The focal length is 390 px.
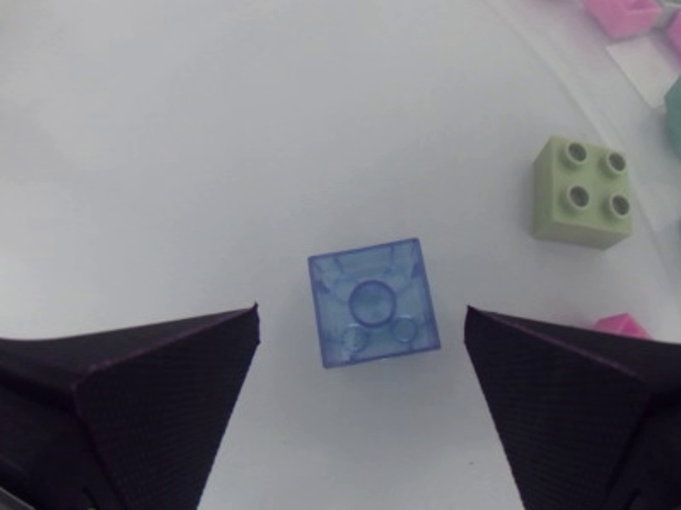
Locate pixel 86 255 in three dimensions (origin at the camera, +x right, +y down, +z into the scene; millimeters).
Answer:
(-112, 3, 145)

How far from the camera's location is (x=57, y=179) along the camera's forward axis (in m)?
0.159

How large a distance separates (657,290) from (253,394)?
152 mm

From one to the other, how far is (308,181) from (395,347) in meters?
0.069

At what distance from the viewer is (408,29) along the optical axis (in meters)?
0.153

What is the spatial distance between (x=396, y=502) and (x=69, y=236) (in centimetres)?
17.3

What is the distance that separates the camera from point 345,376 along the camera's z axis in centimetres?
12.1

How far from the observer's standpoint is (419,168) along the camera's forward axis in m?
0.135

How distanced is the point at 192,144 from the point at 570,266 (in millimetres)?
155

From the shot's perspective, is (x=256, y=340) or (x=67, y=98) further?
(x=67, y=98)

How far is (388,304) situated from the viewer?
4.10 inches

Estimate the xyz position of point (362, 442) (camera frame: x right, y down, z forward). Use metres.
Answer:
(0.006, 0.061, 0.115)

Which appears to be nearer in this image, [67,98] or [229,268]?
[229,268]

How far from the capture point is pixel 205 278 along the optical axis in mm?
135

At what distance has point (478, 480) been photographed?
0.107 metres

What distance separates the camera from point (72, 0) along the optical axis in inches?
8.27

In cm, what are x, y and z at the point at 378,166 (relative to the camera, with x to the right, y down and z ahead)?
(1.3, -3.2, 13.7)

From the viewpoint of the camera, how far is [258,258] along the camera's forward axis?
0.441ft

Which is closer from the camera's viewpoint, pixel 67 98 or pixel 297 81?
pixel 297 81

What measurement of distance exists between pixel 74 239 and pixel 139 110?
69 mm

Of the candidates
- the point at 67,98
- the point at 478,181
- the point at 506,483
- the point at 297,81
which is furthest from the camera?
the point at 67,98

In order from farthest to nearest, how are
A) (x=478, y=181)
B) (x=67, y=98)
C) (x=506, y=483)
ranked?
1. (x=67, y=98)
2. (x=478, y=181)
3. (x=506, y=483)

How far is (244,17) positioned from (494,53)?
12.4 cm
